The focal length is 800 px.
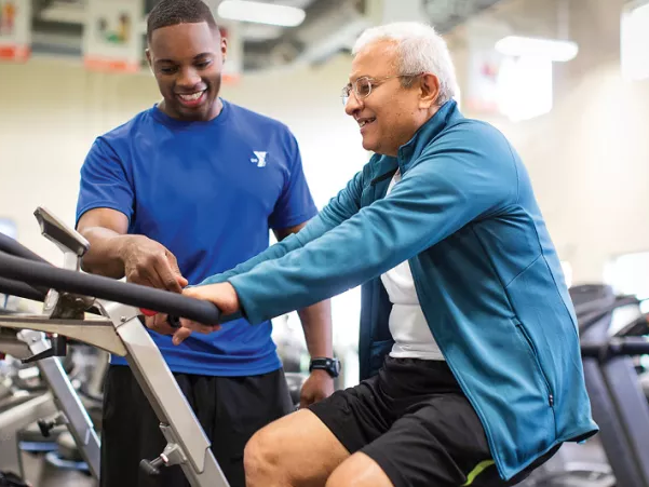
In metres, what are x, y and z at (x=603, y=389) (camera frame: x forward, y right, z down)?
(3.81, 1.31, 0.68)

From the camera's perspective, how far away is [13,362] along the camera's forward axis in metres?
5.71

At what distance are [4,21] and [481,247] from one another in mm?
7398

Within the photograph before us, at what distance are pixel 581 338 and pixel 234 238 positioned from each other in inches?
89.7

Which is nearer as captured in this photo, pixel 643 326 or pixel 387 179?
pixel 387 179

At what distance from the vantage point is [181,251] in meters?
2.13

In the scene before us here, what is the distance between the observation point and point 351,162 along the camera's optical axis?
10957mm

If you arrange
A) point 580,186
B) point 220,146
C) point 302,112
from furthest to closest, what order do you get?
point 302,112 → point 580,186 → point 220,146

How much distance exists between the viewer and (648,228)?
27.4ft

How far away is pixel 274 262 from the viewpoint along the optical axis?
134 cm

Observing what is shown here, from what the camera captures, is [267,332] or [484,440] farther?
[267,332]

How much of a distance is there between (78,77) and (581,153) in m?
6.78

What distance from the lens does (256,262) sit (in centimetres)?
177

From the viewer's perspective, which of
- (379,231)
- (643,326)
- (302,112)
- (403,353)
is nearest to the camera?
(379,231)

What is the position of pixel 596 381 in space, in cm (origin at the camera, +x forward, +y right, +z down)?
(380, 127, 65)

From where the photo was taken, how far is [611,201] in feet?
29.4

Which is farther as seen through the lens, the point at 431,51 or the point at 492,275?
the point at 431,51

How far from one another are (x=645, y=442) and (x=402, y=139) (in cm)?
265

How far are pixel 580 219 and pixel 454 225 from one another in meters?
8.47

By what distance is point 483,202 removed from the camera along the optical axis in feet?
4.74

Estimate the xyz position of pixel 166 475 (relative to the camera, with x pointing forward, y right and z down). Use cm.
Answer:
(208, -41, 61)

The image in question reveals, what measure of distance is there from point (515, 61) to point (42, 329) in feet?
30.9

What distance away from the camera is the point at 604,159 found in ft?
30.0
